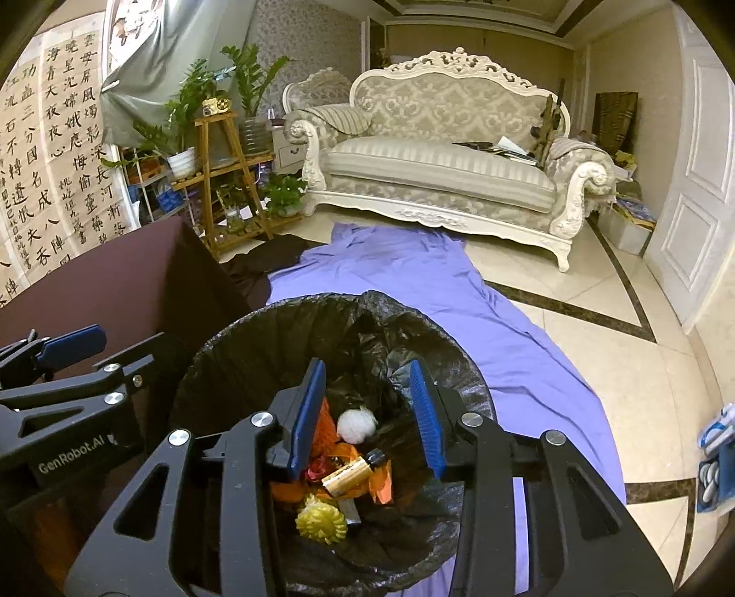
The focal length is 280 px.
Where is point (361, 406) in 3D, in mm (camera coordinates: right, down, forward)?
(-9, 134, 329)

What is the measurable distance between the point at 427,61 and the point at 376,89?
1.525 ft

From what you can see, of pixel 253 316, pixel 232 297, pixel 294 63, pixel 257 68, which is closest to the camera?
pixel 253 316

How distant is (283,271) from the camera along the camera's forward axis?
1.288m

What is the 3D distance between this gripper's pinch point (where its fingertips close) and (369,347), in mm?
166

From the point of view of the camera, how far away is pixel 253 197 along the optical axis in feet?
4.462

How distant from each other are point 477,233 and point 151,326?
147.4 cm

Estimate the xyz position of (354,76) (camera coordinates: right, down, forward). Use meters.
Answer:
(-0.219, -3.434, 3.415)

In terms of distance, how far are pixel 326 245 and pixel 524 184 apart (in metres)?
1.049

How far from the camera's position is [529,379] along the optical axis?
0.801m

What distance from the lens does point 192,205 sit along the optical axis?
1.430 metres

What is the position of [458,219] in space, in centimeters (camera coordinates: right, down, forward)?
(46.8, -40.3, 139.0)

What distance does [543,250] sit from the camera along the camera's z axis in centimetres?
144.5

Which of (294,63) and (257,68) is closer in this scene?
(257,68)

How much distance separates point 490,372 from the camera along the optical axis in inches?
32.77

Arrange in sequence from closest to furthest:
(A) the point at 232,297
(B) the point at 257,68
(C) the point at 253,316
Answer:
(C) the point at 253,316 < (A) the point at 232,297 < (B) the point at 257,68

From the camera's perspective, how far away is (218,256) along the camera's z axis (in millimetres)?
1389

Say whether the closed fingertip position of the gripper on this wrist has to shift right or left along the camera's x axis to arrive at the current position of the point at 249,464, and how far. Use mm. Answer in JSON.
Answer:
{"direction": "left", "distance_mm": 30}

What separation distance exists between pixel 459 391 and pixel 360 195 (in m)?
1.473

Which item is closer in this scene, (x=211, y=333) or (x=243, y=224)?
(x=211, y=333)

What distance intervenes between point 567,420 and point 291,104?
10.944 feet

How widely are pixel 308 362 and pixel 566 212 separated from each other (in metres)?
1.408

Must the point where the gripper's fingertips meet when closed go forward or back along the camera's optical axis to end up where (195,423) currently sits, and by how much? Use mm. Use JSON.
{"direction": "forward", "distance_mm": 53}

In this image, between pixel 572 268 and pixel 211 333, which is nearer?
pixel 211 333

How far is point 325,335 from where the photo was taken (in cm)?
30.4

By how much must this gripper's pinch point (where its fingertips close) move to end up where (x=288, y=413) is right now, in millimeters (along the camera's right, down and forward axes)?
(-26, 0, -48)

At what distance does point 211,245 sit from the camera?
1.331 meters
